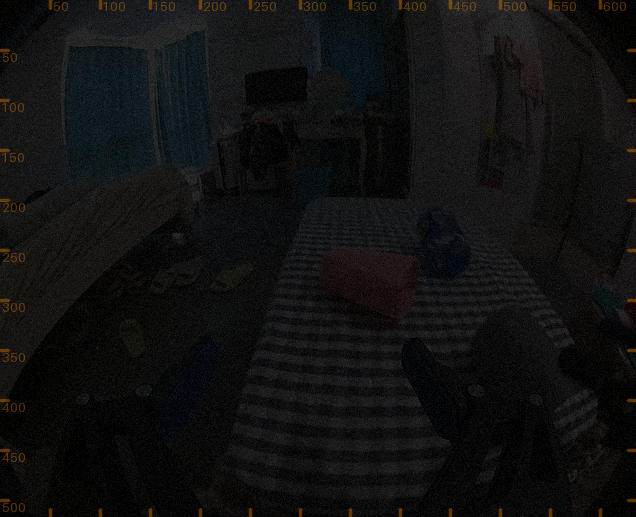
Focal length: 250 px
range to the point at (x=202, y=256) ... 1.40 meters.
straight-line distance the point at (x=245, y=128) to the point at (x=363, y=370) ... 1.87 meters.
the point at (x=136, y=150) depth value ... 2.36 meters.
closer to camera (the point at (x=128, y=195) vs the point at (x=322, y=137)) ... The point at (x=128, y=195).
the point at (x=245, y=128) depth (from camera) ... 1.57 meters.
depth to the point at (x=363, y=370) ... 0.20 meters.
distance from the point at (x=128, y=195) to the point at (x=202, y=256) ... 0.60 meters.
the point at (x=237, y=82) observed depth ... 2.20 meters.
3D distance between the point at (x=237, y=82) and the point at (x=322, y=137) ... 1.39 meters.
